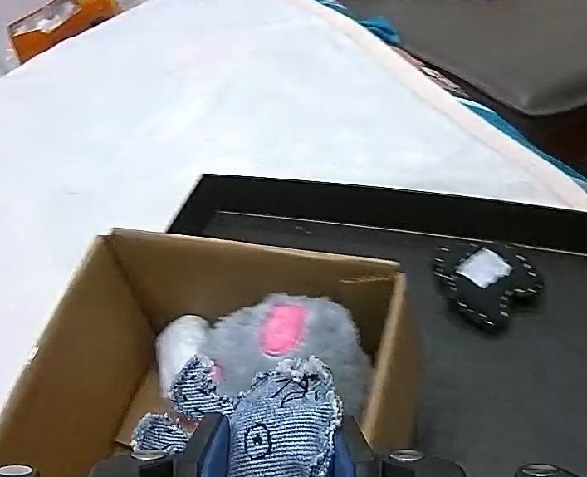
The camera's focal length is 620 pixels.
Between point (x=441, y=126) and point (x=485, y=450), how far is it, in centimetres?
25.9 centimetres.
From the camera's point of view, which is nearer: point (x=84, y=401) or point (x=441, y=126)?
Point (x=84, y=401).
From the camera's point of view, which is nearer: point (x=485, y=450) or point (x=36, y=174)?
Point (x=485, y=450).
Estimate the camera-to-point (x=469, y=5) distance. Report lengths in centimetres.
67.6 centimetres.
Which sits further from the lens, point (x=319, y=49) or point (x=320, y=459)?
Point (x=319, y=49).
